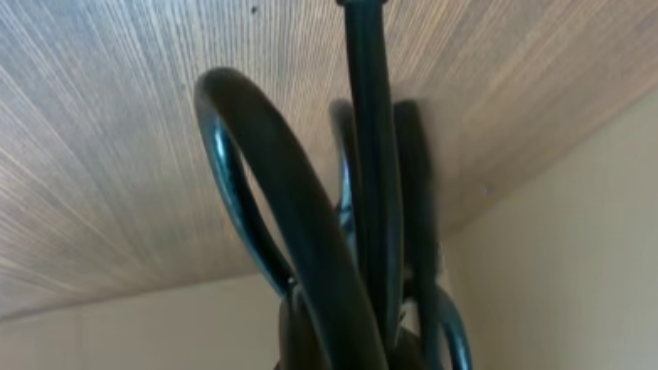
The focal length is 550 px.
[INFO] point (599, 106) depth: 479 millimeters
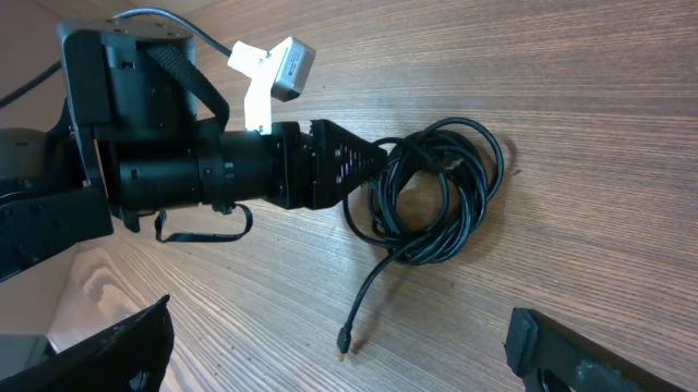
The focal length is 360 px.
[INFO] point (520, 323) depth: 92 millimeters
